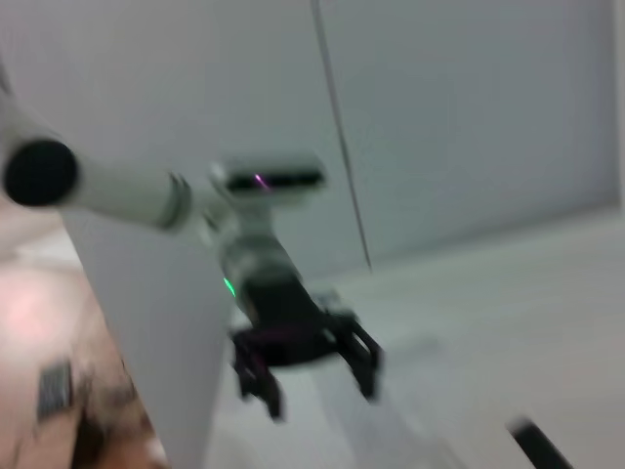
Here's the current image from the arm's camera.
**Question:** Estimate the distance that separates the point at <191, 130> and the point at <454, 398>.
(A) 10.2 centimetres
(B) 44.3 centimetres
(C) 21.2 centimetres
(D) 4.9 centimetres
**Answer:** B

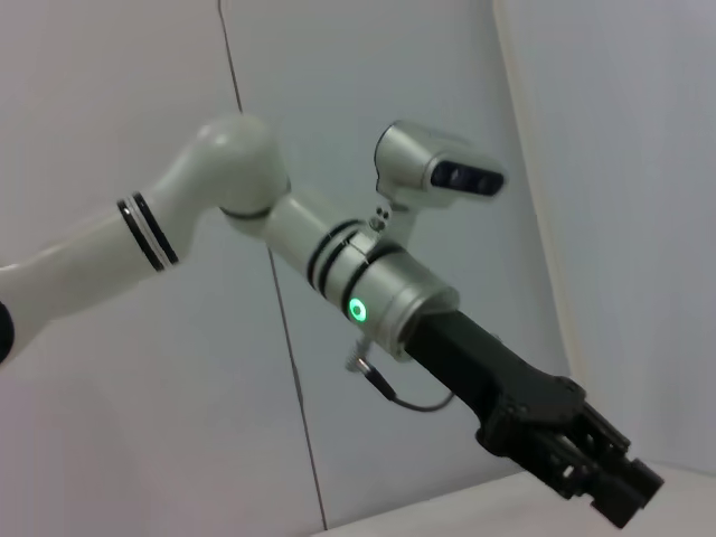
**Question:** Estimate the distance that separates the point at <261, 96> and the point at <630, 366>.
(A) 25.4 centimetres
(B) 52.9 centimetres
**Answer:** B

